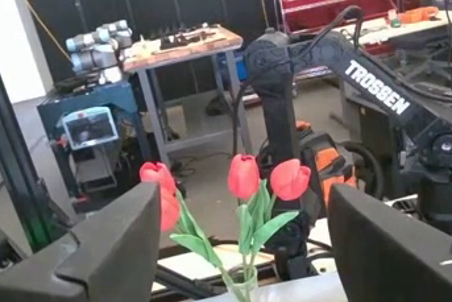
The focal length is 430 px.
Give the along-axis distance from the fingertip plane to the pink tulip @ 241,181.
31.2 cm.
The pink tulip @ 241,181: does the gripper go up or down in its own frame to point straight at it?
Down.
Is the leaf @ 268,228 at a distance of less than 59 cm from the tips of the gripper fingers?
Yes.
